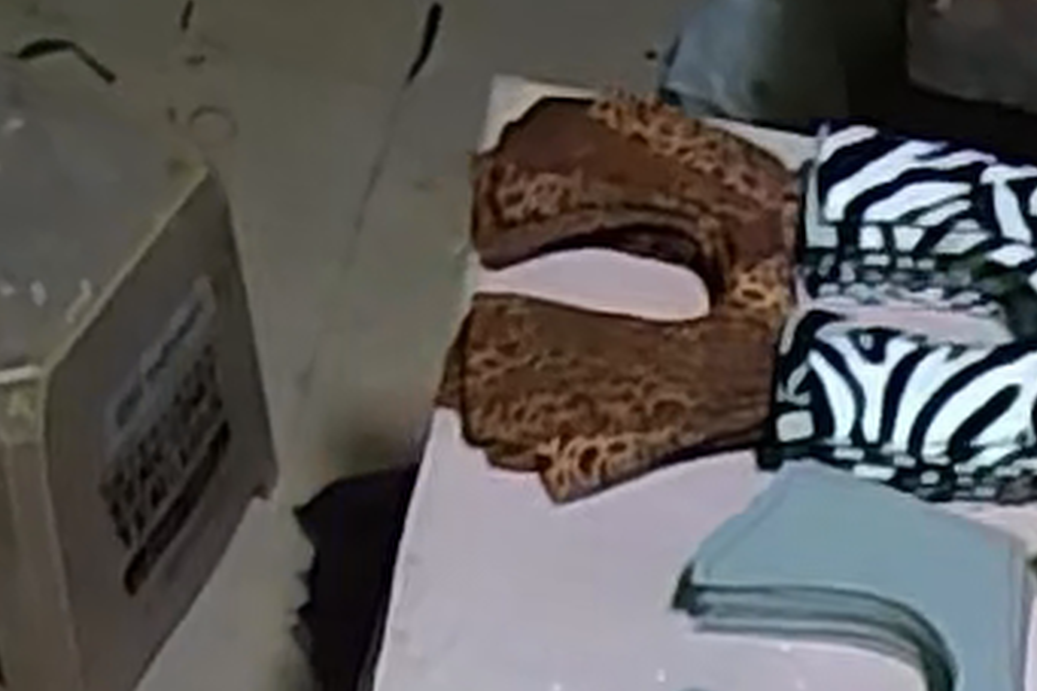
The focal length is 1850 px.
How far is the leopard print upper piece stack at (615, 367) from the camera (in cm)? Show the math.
Edges: (602, 93), (600, 491)
Real size ≈ 16.4 cm
Size in the image = √((602 - 600)² + (491 - 93)²) = 398 px
Distance = focal length × real size / size in the image = 1850 × 16.4 / 398 = 76.2 cm
